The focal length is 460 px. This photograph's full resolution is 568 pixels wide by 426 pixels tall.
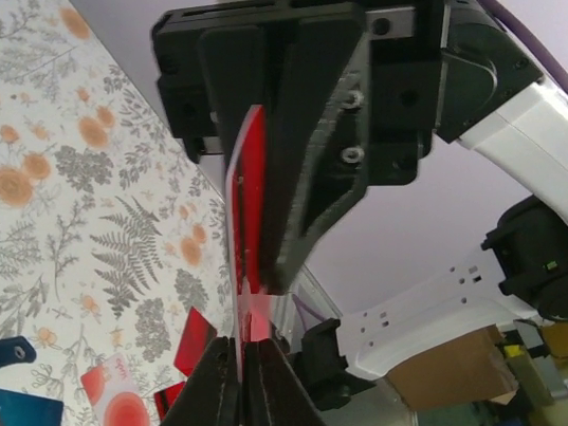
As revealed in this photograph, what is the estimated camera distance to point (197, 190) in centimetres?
67.7

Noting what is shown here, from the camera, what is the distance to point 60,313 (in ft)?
1.282

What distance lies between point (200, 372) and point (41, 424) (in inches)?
13.56

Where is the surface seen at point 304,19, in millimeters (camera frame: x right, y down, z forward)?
(6, -57, 134)

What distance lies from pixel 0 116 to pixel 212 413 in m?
0.456

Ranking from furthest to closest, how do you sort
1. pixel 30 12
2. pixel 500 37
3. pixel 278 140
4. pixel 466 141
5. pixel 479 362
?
1. pixel 479 362
2. pixel 30 12
3. pixel 466 141
4. pixel 500 37
5. pixel 278 140

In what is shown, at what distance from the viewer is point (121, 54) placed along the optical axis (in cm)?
69.1

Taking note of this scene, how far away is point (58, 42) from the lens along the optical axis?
530 millimetres

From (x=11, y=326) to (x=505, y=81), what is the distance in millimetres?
382

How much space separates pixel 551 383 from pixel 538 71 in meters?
0.803

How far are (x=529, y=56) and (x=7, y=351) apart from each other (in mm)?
374

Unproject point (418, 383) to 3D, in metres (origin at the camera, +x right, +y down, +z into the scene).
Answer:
(0.284, 0.366, 1.032)

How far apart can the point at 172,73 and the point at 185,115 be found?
22mm

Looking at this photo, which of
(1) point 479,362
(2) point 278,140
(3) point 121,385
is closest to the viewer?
(2) point 278,140

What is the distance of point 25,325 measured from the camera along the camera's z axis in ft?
1.171

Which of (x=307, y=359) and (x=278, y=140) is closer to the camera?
(x=278, y=140)

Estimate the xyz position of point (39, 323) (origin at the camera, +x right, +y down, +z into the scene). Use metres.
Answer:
(-0.207, 0.094, 0.369)

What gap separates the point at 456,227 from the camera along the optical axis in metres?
0.806

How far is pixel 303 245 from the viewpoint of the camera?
122mm

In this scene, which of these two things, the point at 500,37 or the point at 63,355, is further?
the point at 63,355

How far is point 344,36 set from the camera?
129 millimetres

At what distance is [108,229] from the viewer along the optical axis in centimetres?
48.2

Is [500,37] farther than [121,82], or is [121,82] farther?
[121,82]
